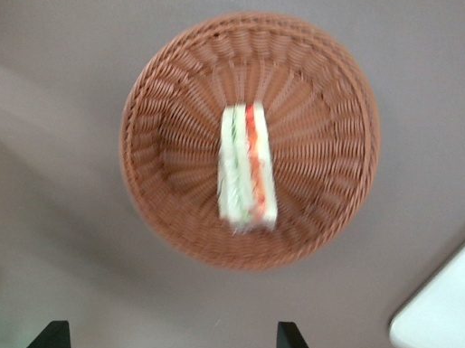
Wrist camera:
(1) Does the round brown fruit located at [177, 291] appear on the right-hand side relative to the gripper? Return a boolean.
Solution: No round brown fruit visible.
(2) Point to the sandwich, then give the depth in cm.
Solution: [246, 169], 36.3 centimetres
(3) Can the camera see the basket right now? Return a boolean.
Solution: True
